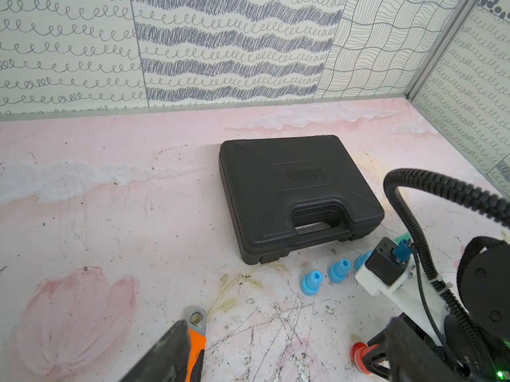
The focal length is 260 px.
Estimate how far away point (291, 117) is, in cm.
61.3
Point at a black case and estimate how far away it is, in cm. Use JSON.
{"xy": [294, 181], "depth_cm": 39.6}
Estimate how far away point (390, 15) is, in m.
0.635
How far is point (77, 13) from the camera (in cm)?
38.1
